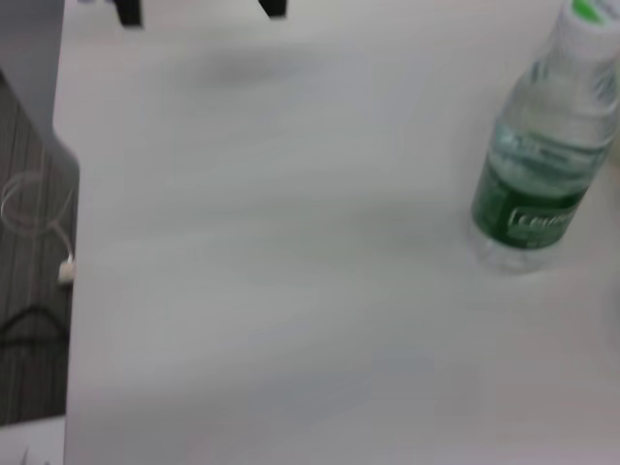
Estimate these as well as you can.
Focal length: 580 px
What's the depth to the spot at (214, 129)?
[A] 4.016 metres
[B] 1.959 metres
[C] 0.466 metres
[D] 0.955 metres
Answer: C
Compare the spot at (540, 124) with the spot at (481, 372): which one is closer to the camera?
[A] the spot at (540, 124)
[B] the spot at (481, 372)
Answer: A
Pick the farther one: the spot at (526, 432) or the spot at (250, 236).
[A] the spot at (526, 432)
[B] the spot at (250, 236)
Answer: B
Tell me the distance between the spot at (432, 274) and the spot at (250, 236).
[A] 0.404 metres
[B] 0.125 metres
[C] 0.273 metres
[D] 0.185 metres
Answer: B
